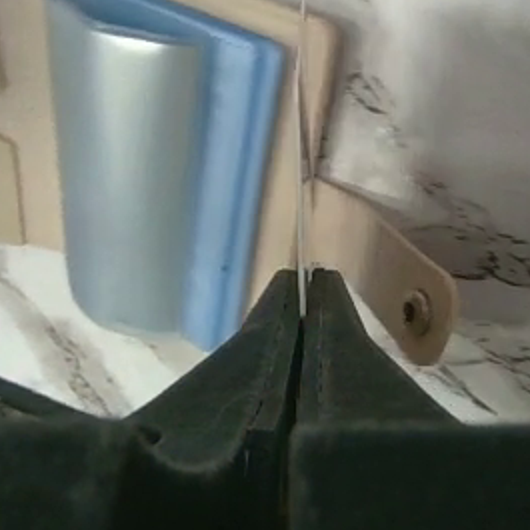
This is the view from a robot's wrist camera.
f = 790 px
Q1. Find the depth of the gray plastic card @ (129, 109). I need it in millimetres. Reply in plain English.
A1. Roughly 186 mm from the viewpoint.

